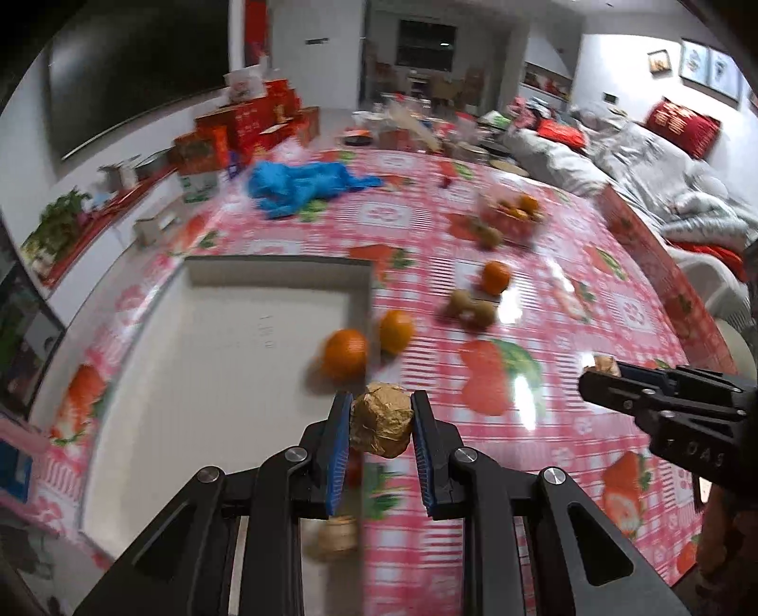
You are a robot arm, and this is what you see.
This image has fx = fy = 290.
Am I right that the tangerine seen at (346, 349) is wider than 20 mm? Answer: yes
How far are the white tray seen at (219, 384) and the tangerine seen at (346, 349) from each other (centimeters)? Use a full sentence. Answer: Between the white tray seen at (219, 384) and the tangerine seen at (346, 349), the distance is 11.0 cm.
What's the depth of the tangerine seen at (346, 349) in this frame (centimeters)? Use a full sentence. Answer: From where the picture was taken, the tangerine seen at (346, 349) is about 20.4 cm away.
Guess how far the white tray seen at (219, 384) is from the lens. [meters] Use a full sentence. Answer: The white tray seen at (219, 384) is at a depth of 0.207 m.
